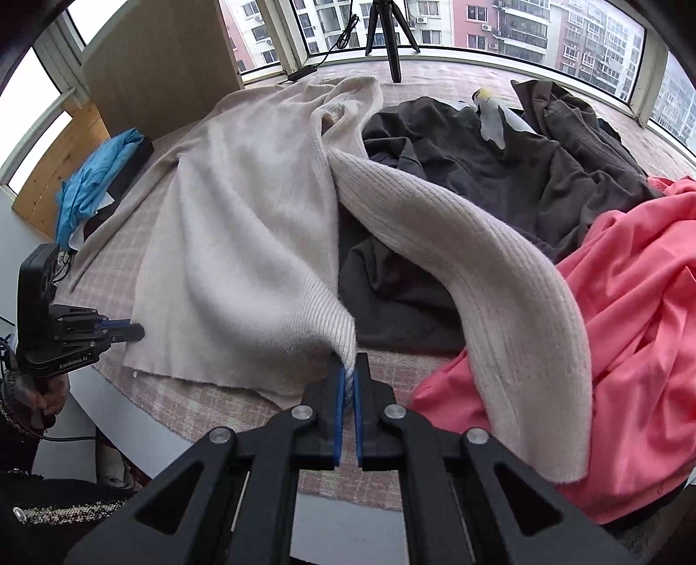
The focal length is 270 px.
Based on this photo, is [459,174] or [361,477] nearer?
[361,477]

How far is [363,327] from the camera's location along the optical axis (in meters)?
0.18

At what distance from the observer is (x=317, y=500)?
0.465 ft

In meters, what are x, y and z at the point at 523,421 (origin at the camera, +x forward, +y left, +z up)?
(0.112, -0.096, -0.074)

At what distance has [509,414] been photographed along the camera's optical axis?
119 mm

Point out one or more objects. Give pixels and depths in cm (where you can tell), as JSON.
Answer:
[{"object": "dark grey garment", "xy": [478, 173], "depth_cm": 20.5}, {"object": "tripod", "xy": [389, 34]}, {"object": "coral pink garment", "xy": [630, 313]}, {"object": "blue cloth", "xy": [91, 183]}, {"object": "wooden board", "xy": [160, 60]}]

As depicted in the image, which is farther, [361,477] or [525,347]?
[361,477]

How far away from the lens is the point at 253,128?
0.32 meters

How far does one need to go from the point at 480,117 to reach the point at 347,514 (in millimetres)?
366

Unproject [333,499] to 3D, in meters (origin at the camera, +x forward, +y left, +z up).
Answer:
(0.141, 0.012, -0.144)

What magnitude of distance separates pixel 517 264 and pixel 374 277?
3.87 inches

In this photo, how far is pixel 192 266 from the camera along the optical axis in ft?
0.69

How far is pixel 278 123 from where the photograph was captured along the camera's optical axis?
0.31 m

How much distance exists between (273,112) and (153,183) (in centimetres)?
25.8

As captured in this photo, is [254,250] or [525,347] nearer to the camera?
[525,347]

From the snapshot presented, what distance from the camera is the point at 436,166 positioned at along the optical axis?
216mm

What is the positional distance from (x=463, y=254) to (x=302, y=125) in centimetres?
26.1

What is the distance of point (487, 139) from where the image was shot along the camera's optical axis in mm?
206
